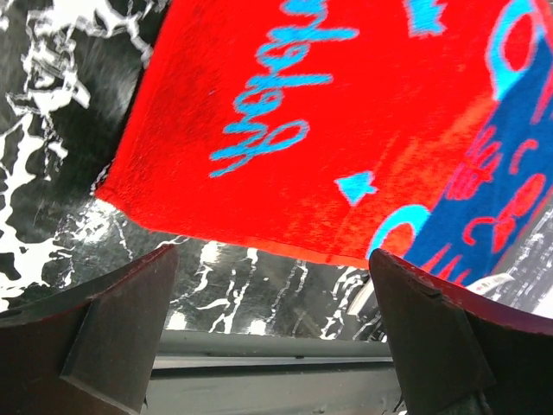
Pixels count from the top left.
### Depth to the point at [318, 82], please. (in inches) Roughly is fine. Don't use digits.
Eight inches.

### How far apart, point to point, are the point at [141, 80] and the point at [148, 19]? (in inches) Roughly is fine. Don't use digits.
One inch.

### How much distance separates the camera from the point at [90, 275]? (in inches) Roughly is fine. Don't use digits.
Seven inches.

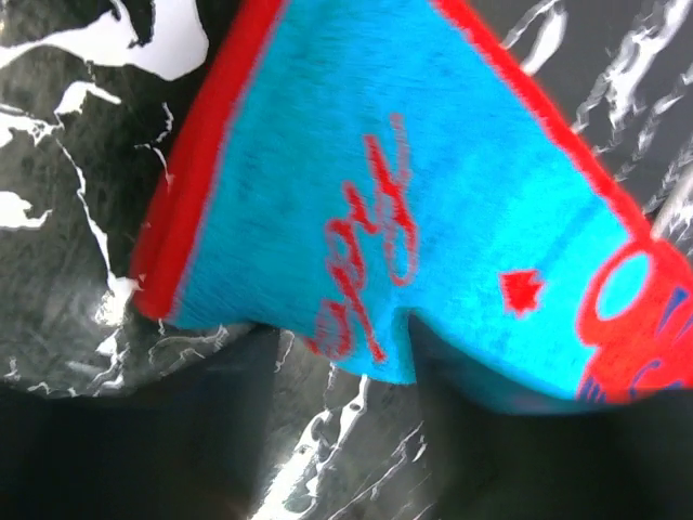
### Depth to the point at [57, 343], please. (in inches) Roughly is fine. Don't use digits.
Five inches.

### How far apart, point to point, are the point at [662, 148] and the point at [311, 88]? (in inches) Roughly is fine. Don't use digits.
Eight inches.

### How much distance separates the camera from the point at [311, 88]? (in inches) Roughly is fine. Don't use digits.
Five inches.

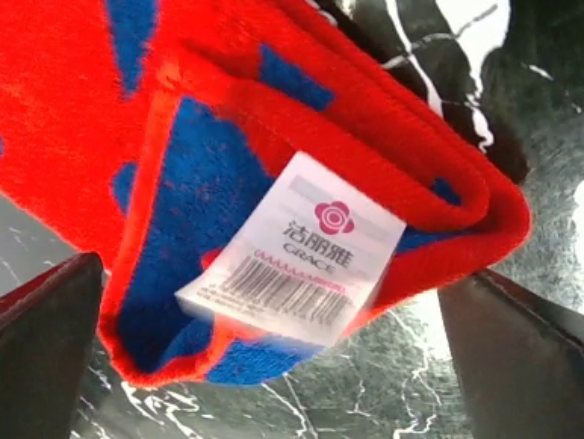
### Depth to the point at [438, 108], please. (in inches) Roughly is fine. Don't use digits.
Five inches.

### How far apart, point to point, are the point at [227, 108] and the point at [183, 415]? (in inches) Roughly is fine. Don't use digits.
Eight inches.

### How much distance separates the camera from the point at [363, 206]? (in inches) Roughly is fine. Don't use digits.
Five inches.

